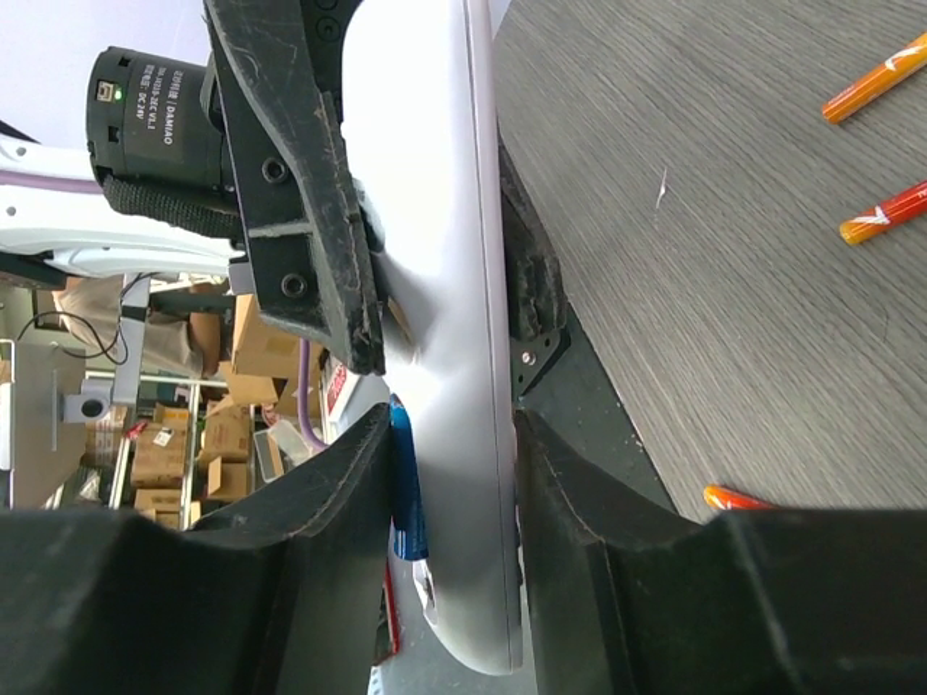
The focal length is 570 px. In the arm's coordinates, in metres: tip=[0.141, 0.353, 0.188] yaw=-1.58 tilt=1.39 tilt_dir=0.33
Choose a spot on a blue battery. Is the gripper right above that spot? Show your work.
Blue battery: pixel (403, 500)
Where the gripper would land: (837, 456)
Error right in the image ~ 0.013 m, after correcting for the viewing angle (in raw pixels, the point is left of the landing spot)
Error up in the image ~ -0.023 m
Image right, in the arm's axes = (cos(yaw), sin(yaw)) = (cos(-1.58), sin(-1.58)) = (-0.009, -1.000)
Image up, in the arm's axes = (-sin(yaw), cos(yaw)) = (1.000, -0.009)
Move = error right * image right + error up * image up = 0.013 * (-0.009, -1.000) + (-0.023) * (1.000, -0.009) = (-0.023, -0.013) m
Target = tip + move = (0.141, 0.353) + (-0.023, -0.013) = (0.118, 0.340) m
Distance to move = sqrt((-0.023)**2 + (-0.013)**2) = 0.026 m
Lined up (within 0.02 m)? 0.026 >= 0.02, so no
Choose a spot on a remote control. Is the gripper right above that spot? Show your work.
Remote control: pixel (449, 290)
Where the gripper would land: (837, 456)
Error right in the image ~ 0.057 m, after correcting for the viewing angle (in raw pixels, the point is left of the landing spot)
Error up in the image ~ 0.008 m
Image right, in the arm's axes = (cos(yaw), sin(yaw)) = (cos(-1.58), sin(-1.58)) = (-0.009, -1.000)
Image up, in the arm's axes = (-sin(yaw), cos(yaw)) = (1.000, -0.009)
Move = error right * image right + error up * image up = 0.057 * (-0.009, -1.000) + 0.008 * (1.000, -0.009) = (0.007, -0.057) m
Target = tip + move = (0.141, 0.353) + (0.007, -0.057) = (0.148, 0.296) m
Distance to move = sqrt(0.007**2 + (-0.057)**2) = 0.057 m
Lined up (within 0.02 m)? 0.057 >= 0.02, so no
